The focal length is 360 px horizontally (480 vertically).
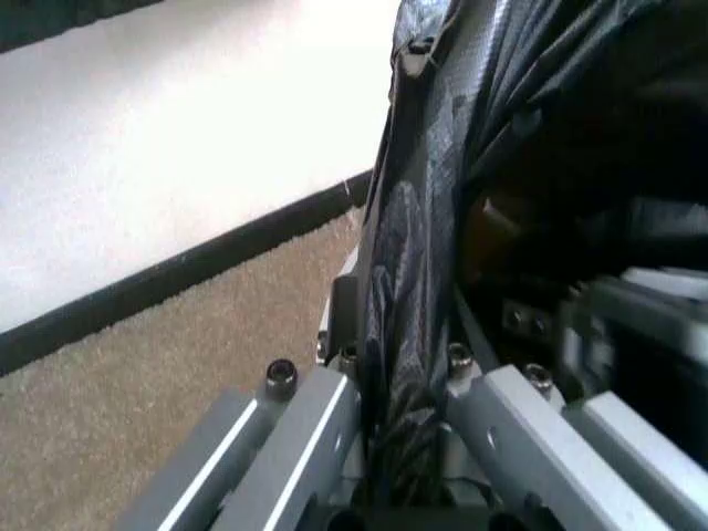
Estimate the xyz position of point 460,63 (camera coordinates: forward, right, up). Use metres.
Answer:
(0.091, 0.028, 0.039)

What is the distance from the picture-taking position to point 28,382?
1.357 feet

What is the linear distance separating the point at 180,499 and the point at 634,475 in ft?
0.269

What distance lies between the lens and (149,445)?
0.408m

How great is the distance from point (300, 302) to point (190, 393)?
163 millimetres

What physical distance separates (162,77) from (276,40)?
0.347 feet

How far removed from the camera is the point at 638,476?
2.52 inches

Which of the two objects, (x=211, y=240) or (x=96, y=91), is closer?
(x=96, y=91)

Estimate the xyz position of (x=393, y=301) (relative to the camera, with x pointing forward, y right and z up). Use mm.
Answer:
(92, 11, -6)

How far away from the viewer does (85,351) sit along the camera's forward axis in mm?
437

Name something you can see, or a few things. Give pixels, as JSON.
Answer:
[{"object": "black film", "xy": [437, 176]}]

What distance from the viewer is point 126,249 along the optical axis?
404mm

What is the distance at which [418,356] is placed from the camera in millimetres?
88

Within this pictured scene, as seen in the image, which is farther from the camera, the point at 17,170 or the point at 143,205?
the point at 143,205

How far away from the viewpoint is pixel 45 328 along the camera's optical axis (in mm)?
406

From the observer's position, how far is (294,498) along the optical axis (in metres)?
0.063

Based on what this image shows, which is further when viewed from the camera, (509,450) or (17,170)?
(17,170)

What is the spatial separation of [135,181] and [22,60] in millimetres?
116
